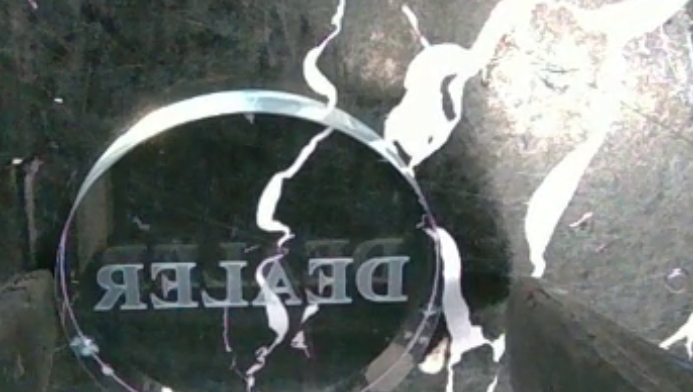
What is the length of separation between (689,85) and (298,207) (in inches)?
2.61

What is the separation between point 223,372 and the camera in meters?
0.158

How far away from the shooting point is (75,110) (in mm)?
134

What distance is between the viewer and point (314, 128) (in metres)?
0.140

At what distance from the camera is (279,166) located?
14.2 cm

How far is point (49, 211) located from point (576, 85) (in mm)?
88

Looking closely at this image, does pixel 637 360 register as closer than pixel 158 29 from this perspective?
Yes

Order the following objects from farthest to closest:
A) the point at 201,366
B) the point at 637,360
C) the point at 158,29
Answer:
the point at 201,366, the point at 158,29, the point at 637,360

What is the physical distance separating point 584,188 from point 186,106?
6.8 centimetres

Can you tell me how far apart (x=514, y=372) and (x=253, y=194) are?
52 millimetres

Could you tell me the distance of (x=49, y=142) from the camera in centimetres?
13.5

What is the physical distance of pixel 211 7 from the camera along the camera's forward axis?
0.424 feet

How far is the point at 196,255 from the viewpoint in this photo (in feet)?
0.482

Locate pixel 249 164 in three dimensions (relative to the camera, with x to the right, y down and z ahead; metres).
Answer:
(-0.016, -0.005, 0.141)

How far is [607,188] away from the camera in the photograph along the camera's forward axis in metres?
0.150

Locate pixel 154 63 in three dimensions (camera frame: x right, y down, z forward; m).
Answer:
(-0.029, -0.020, 0.132)

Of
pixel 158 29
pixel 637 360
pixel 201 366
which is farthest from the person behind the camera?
pixel 201 366

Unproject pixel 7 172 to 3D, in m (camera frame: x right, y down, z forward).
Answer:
(-0.055, -0.004, 0.137)

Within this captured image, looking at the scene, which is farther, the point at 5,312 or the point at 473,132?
the point at 473,132

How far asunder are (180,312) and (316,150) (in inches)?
1.49

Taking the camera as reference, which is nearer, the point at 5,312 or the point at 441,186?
the point at 5,312

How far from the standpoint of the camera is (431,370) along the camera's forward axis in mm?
163
